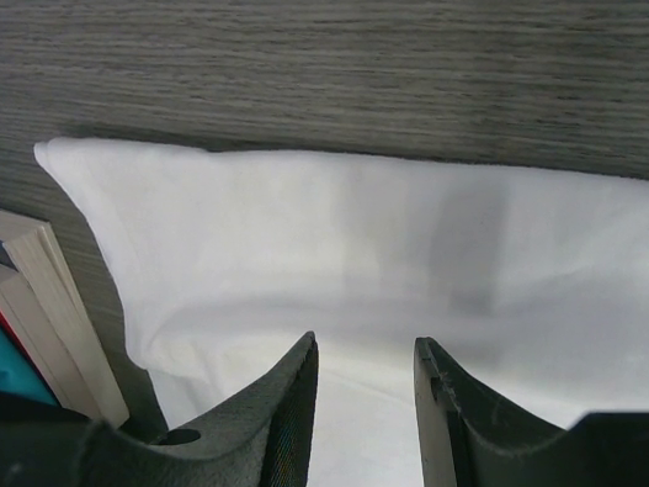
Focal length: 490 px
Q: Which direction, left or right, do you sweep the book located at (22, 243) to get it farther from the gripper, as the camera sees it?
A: left
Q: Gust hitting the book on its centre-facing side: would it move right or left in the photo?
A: left
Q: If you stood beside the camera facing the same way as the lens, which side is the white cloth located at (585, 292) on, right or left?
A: right
